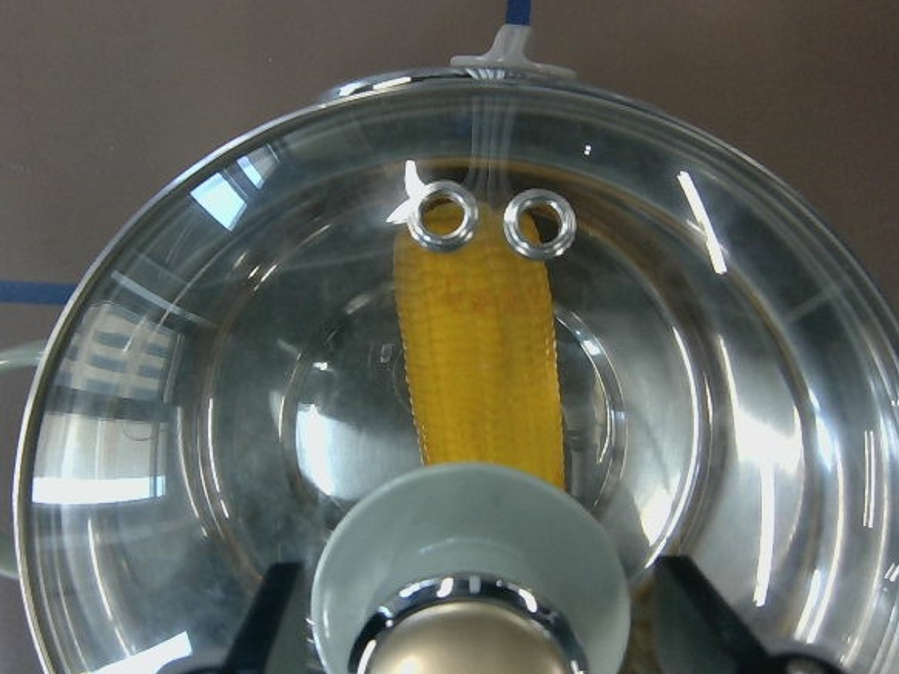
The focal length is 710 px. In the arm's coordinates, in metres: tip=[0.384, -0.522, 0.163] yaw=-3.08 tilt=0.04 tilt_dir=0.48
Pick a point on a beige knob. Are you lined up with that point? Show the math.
Beige knob: pixel (468, 648)
Spot straight below the gripper: (477, 585)
Error right in the picture ≈ -0.003 m
Error up in the picture ≈ 0.004 m
Picture right, in the arm's axes = (cos(yaw), sin(yaw)) = (cos(-3.08), sin(-3.08)) = (-0.998, -0.062)
Picture up, in the arm's axes = (-sin(yaw), cos(yaw)) = (0.062, -0.998)
Move = error right · picture right + error up · picture up = -0.003 · (-0.998, -0.062) + 0.004 · (0.062, -0.998) = (0.003, -0.004) m
Target = tip + move = (0.384, -0.522) + (0.003, -0.004) = (0.387, -0.526) m
Length of the move = √(0.003² + (-0.004)²) = 0.005 m
Lined up (within 0.02 m)? 0.005 < 0.02, so yes
